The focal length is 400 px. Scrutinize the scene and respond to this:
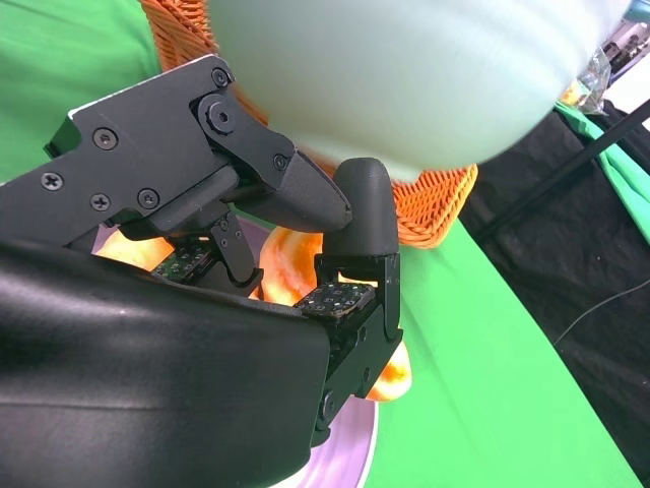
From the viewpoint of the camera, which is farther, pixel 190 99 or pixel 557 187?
pixel 557 187

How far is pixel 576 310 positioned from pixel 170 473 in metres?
0.82

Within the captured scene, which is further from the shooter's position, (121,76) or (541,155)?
(541,155)

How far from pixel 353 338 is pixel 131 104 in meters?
0.10

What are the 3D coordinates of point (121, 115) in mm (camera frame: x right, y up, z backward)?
(-45, 27, -84)

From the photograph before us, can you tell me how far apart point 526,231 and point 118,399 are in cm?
86.5

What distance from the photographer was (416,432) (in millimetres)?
268

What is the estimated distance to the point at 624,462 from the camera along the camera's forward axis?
1.227 ft

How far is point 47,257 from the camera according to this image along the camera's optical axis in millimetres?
65

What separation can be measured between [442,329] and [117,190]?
31.2 centimetres

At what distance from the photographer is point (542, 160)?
30.49 inches

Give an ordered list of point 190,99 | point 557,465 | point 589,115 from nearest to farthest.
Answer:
point 190,99 < point 557,465 < point 589,115

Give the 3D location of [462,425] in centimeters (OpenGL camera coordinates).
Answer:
(10.0, -13.6, -29.3)

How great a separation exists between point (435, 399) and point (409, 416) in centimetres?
3.1

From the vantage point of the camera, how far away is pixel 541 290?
2.552 ft

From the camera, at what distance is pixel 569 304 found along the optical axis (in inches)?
29.04

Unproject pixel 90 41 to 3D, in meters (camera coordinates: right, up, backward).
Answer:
(-0.209, 0.178, -0.344)

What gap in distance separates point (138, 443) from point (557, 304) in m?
0.84

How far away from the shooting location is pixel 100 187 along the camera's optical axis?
8.1cm

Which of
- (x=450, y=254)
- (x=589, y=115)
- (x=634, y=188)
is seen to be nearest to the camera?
(x=450, y=254)

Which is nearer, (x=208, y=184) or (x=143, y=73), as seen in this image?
(x=208, y=184)

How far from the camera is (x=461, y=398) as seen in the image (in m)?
0.31

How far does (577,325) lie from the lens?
726mm
